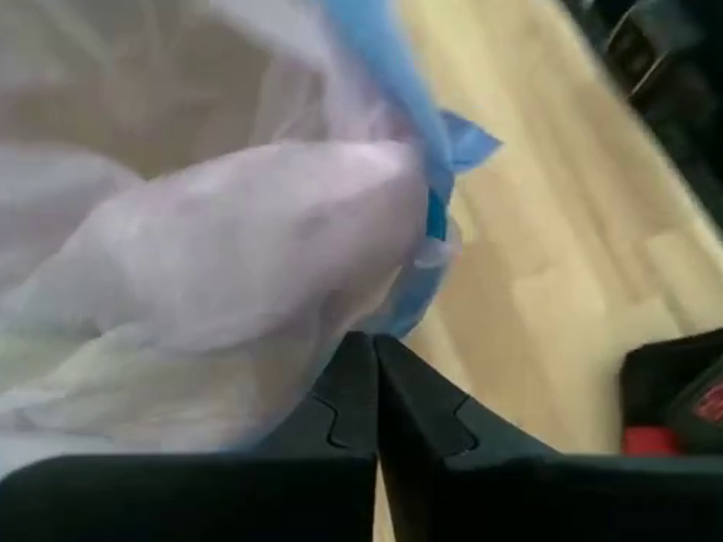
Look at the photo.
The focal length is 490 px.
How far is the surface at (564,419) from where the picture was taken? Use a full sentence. The distance between the lens and the surface at (564,419) is 290 millimeters.
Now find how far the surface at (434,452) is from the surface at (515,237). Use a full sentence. Going straight from the surface at (515,237) to the surface at (434,452) covers 291 millimeters.
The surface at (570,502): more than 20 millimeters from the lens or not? yes
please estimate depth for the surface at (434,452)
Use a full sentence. The distance between the camera and the surface at (434,452) comes out to 63 millimeters.
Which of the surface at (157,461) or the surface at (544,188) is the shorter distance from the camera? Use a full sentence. Of the two, the surface at (157,461) and the surface at (544,188), the one nearest the camera is the surface at (157,461).
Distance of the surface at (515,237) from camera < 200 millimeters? no
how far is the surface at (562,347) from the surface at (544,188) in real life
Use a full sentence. The 3D distance between the surface at (544,188) and the surface at (562,347) comes to 111 millimeters.
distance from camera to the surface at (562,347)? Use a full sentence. As far as I can tell, the surface at (562,347) is 306 millimeters from the camera.
